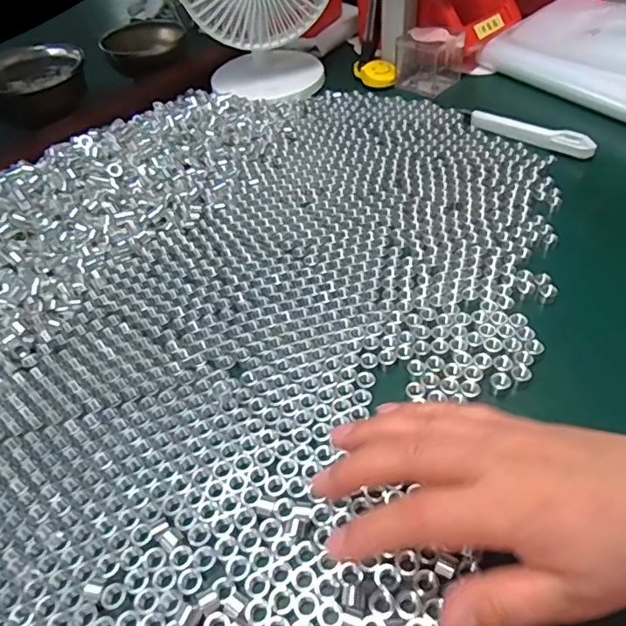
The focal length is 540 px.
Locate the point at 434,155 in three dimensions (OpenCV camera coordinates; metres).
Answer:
(0.115, -0.150, 0.512)

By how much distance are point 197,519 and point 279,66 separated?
564 millimetres

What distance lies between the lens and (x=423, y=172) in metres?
0.491

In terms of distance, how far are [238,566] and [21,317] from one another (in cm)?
24.7

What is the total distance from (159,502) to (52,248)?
242 millimetres

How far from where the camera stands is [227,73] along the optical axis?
66.4cm

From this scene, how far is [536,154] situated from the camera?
1.664 ft

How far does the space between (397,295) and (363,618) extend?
0.211m

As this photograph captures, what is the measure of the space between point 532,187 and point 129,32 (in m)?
0.560

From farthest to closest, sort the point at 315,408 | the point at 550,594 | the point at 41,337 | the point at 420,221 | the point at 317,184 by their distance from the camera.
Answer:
the point at 317,184
the point at 420,221
the point at 41,337
the point at 315,408
the point at 550,594

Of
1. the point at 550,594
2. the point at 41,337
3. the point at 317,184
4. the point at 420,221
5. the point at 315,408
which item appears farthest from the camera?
the point at 317,184

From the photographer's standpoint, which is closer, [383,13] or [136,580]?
[136,580]

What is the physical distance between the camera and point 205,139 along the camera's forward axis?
544 millimetres

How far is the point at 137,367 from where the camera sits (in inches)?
14.25

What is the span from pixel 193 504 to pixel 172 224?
25.8cm

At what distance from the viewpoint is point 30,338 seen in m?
0.384

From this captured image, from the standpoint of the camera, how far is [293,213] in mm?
467

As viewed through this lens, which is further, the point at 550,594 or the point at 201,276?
the point at 201,276

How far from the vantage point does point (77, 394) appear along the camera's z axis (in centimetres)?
35.1

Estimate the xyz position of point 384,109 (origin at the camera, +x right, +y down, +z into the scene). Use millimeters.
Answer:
(77, -220, 582)

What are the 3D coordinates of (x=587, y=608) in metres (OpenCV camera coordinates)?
(0.103, 0.111, 0.202)

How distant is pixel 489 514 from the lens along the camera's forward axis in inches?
8.15

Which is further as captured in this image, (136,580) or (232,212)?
(232,212)
